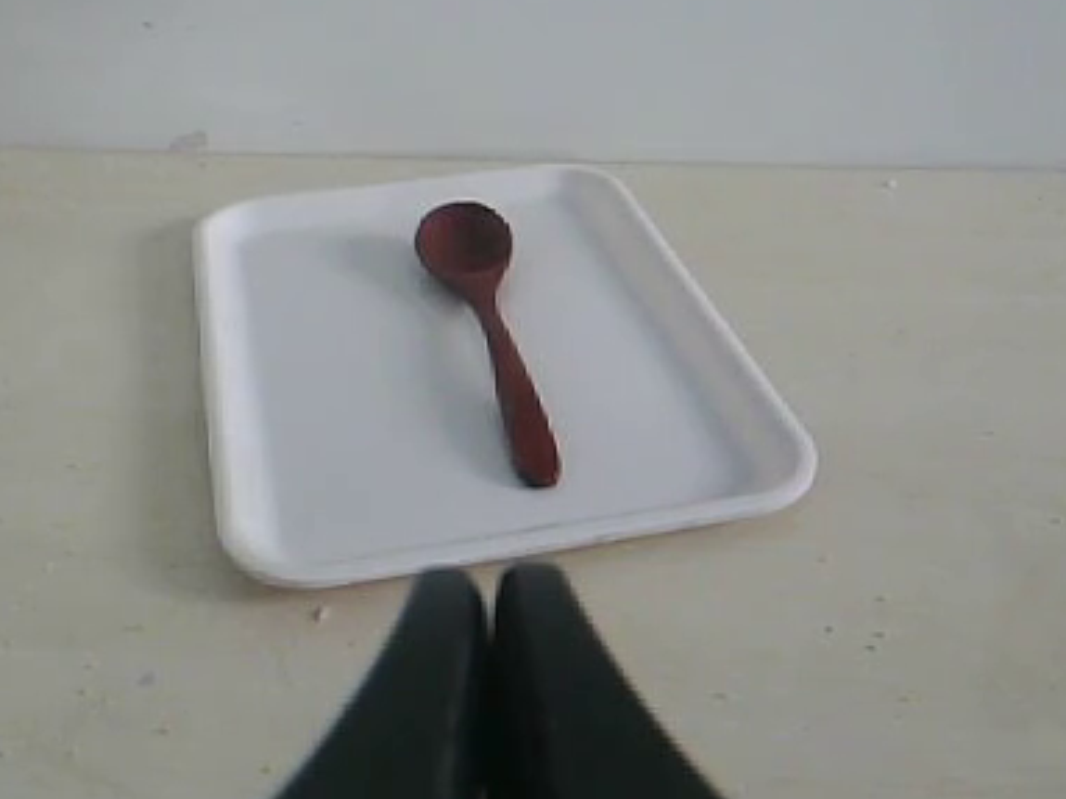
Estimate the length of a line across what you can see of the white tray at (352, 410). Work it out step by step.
Actual size ~ 19.6 cm
Edge pixels: (208, 404), (732, 334)
Size in the image = sqrt((732 - 208)**2 + (404 - 334)**2) = 529 px
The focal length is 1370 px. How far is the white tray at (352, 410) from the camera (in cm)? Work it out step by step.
Depth = focal length * actual size / size in the image = 1370 * 19.6 / 529 = 50.8 cm
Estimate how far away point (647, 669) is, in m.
0.386
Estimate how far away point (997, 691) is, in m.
0.378
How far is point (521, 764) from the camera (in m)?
0.090
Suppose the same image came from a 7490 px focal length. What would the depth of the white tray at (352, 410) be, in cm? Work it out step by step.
Depth = focal length * actual size / size in the image = 7490 * 19.6 / 529 = 277.5 cm
